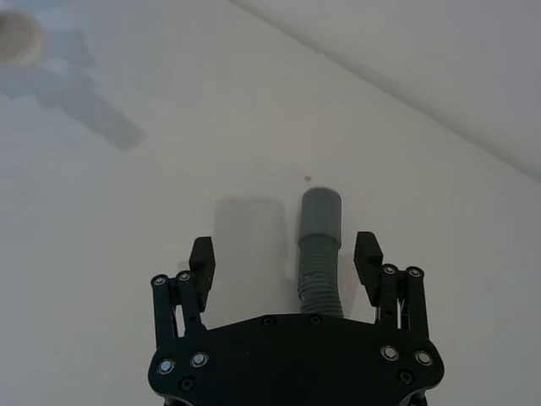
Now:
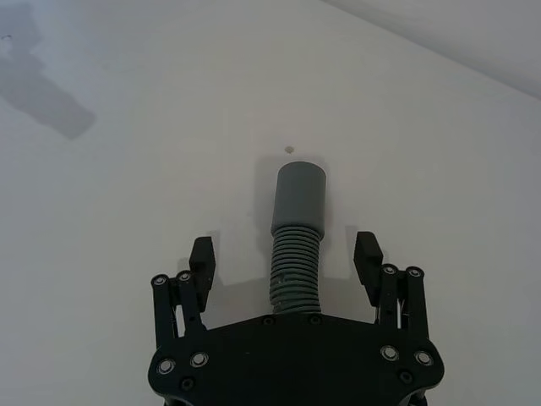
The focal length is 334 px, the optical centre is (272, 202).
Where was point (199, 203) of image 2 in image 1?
[242, 213]
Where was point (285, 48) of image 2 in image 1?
[310, 96]
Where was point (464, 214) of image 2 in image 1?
[450, 241]
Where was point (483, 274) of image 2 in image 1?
[464, 287]
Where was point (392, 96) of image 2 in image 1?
[395, 144]
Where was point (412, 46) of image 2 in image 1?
[409, 107]
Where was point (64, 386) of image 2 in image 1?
[127, 354]
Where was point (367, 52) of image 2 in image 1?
[375, 108]
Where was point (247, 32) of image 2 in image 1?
[279, 79]
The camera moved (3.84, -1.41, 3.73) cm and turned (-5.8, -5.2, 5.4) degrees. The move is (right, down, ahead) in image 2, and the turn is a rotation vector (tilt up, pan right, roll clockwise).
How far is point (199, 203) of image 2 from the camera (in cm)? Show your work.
Match in image 1: (242, 213)
Lens distortion: small
With the camera's turn undone = (242, 213) rotated by (5.8, 5.2, -5.4) degrees = (272, 181)
Parallax in x = 272 - 199 = 73 px
Pixels from centre = 272 - 272 = 0 px
Depth = (focal length * move right - pixels from centre * move ahead) / parallax = (334 * 3.84 - 0 * 3.73) / 73 = (1282.56 - 0) / 73 = 1282.56 / 73 = 17.6 cm
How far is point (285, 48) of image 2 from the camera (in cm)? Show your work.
Match in image 1: (310, 96)
Lens distortion: small
With the camera's turn undone = (310, 96) rotated by (5.8, 5.2, -5.4) degrees = (331, 51)
Parallax in x = 331 - 285 = 46 px
Pixels from centre = 331 - 272 = 59 px
Depth = (focal length * move right - pixels from centre * move ahead) / parallax = (334 * 3.84 - 59 * 3.73) / 46 = (1282.56 - 220.07) / 46 = 1062.49 / 46 = 23.1 cm
